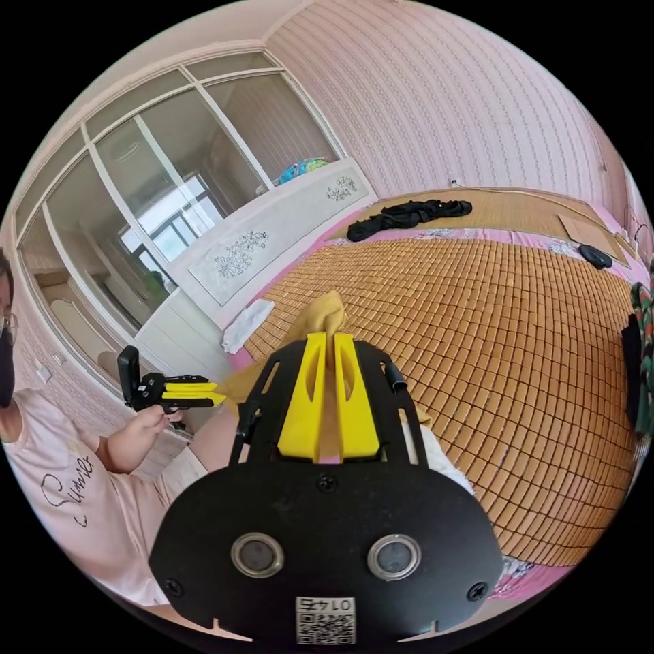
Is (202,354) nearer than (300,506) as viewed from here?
No

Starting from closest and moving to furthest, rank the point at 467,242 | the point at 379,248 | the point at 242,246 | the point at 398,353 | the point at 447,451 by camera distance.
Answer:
1. the point at 447,451
2. the point at 398,353
3. the point at 467,242
4. the point at 379,248
5. the point at 242,246

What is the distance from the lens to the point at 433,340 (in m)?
0.415

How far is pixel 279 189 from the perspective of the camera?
114.2 cm

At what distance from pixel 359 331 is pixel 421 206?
2.925 feet

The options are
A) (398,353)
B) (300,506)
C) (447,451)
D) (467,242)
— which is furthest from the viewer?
(467,242)

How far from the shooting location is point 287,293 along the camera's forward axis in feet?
3.305

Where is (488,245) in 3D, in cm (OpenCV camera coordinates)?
(59.4, -32.8, 51.7)

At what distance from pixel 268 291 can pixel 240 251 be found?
0.338m

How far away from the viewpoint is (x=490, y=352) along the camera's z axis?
0.322 m

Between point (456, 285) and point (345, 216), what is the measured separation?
52.38 inches

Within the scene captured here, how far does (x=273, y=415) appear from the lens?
69mm

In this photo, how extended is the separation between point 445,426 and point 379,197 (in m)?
2.023

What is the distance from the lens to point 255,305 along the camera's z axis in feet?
3.406

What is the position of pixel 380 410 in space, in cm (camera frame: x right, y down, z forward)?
(2.0, 3.0, 7.1)

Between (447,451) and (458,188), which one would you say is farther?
(458,188)

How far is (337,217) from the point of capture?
1.437 m

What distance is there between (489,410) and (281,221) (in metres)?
1.484

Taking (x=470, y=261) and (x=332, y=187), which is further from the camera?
(x=332, y=187)

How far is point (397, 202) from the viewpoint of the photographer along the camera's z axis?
129.2 cm

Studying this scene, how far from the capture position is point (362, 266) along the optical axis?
810 mm

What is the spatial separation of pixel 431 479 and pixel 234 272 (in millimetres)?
1347

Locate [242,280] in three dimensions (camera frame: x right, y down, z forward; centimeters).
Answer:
(-57.8, -35.9, 117.7)
